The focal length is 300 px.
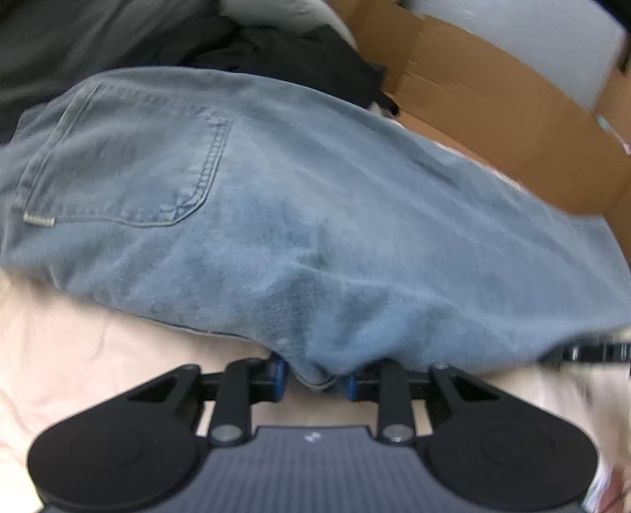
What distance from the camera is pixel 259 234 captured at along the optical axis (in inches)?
7.13

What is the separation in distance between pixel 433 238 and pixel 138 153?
26.1cm

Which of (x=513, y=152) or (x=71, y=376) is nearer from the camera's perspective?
(x=71, y=376)

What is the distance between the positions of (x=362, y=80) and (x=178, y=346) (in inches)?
12.97

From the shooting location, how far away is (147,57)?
0.222 meters

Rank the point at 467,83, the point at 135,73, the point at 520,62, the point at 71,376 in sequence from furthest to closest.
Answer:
the point at 467,83 > the point at 520,62 > the point at 135,73 > the point at 71,376

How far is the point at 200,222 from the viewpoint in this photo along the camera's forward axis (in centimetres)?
17.7

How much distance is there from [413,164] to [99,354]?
32.8 cm

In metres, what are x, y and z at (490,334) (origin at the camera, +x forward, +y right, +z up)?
(0.164, 0.115, -0.039)

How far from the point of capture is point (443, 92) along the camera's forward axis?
0.431 meters

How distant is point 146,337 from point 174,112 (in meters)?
0.199

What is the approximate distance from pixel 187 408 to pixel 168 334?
9.3cm

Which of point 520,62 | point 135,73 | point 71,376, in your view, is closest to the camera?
point 71,376

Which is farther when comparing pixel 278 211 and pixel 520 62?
pixel 520 62

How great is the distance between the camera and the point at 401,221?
24.5 cm

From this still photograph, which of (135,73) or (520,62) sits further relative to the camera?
(520,62)

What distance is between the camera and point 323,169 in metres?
0.246

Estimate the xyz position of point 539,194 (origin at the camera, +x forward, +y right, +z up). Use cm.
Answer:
(43.7, 44.4, 15.7)

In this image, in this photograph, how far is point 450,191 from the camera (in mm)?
294

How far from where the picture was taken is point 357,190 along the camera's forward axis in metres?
0.246

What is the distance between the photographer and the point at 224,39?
10.19 inches

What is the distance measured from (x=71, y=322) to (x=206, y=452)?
6.21 inches

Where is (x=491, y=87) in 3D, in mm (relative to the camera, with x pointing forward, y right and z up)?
(371, 315, 332)
